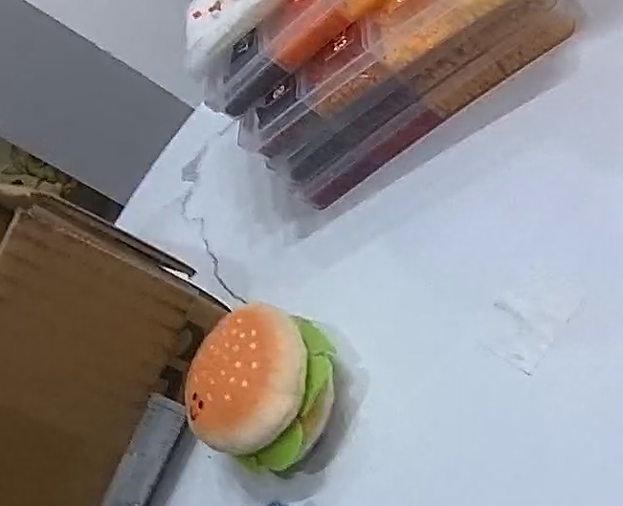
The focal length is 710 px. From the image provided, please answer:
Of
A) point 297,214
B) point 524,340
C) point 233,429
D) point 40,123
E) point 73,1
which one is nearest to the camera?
point 524,340

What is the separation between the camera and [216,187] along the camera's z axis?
1.208ft

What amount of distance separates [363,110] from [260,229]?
8.4 cm

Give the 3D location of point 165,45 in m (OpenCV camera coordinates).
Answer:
(-0.226, -0.331, 1.071)

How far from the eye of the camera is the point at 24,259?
0.743 ft

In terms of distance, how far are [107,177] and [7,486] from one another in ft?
3.164

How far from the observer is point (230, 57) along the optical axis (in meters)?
0.273

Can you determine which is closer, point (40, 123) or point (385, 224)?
point (385, 224)

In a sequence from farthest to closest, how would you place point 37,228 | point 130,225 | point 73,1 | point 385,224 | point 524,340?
point 73,1, point 130,225, point 385,224, point 37,228, point 524,340

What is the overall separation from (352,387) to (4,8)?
2.891 feet

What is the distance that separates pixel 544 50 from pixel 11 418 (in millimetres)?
224

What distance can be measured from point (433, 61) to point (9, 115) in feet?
3.125

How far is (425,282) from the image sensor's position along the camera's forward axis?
8.84 inches

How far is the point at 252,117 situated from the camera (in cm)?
27.0

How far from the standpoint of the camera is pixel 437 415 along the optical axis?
0.635ft

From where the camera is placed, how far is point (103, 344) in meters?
0.241

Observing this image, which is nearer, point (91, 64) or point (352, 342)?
point (352, 342)

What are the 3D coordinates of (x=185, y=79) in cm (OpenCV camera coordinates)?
(-19.2, -27.1, 106.9)

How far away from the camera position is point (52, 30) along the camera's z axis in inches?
36.17

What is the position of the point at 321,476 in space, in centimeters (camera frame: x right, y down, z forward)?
(0.3, 6.9, 21.3)

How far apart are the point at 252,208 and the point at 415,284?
12.3 centimetres

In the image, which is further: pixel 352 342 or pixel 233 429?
pixel 352 342

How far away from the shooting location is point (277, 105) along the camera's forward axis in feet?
0.858
